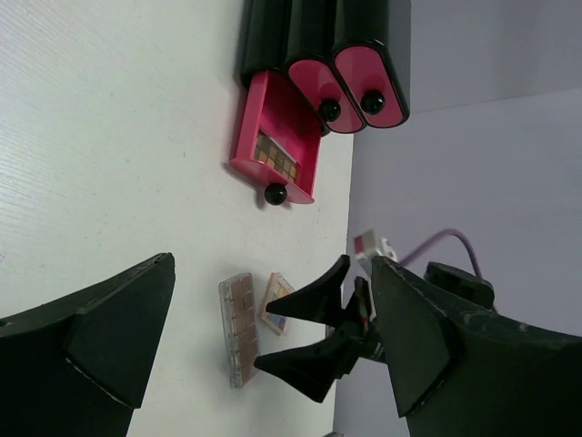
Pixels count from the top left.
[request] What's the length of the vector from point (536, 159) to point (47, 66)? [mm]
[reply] 830 millimeters
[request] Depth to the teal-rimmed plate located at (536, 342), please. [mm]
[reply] I don't see a teal-rimmed plate.
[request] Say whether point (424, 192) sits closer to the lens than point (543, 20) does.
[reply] no
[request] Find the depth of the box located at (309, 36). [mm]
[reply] 399 millimeters
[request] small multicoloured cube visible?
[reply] no
